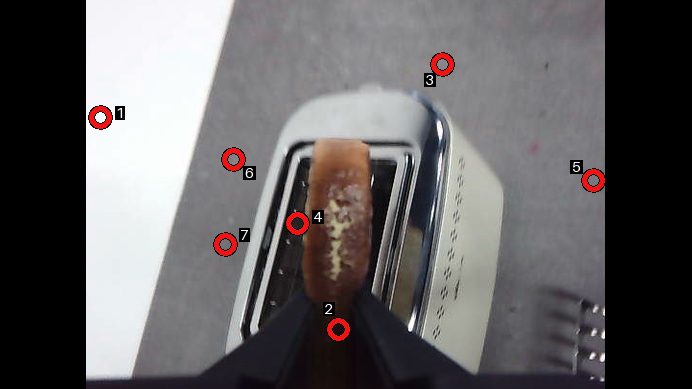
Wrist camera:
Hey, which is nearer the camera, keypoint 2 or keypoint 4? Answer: keypoint 2
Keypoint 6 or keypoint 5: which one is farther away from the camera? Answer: keypoint 6
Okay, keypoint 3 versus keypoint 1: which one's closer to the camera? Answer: keypoint 3
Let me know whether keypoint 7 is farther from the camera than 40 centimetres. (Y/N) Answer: Y.
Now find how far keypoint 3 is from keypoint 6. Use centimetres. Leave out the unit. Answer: 34.1
